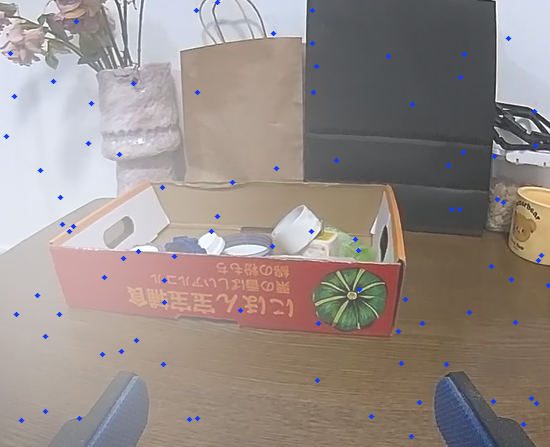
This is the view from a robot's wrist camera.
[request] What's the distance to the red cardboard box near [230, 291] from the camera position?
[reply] approx. 0.338 m
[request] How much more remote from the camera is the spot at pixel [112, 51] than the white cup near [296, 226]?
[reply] approx. 0.166 m
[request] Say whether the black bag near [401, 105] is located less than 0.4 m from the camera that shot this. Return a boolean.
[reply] false
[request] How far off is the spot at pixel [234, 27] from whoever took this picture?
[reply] approx. 0.627 m
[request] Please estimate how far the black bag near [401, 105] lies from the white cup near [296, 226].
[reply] approx. 0.238 m
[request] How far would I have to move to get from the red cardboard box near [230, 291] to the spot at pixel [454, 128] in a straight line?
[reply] approx. 0.359 m
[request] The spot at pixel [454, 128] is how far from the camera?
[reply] approx. 0.496 m
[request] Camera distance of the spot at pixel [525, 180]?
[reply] approx. 0.498 m
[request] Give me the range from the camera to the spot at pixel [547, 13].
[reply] approx. 0.490 m
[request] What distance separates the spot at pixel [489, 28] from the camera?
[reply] approx. 0.438 m
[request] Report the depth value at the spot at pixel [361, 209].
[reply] approx. 0.521 m
